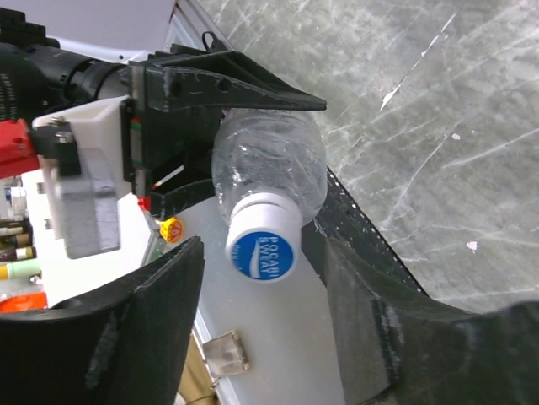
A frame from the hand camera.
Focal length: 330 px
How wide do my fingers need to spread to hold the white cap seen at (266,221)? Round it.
The physical width of the white cap seen at (266,221) comes out to 3 centimetres.
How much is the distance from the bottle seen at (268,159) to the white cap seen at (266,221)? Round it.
The straight-line distance between the bottle seen at (268,159) and the white cap seen at (266,221) is 6 centimetres.
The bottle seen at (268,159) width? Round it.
To fit around the bottle seen at (268,159), the fingers should spread 7 centimetres.
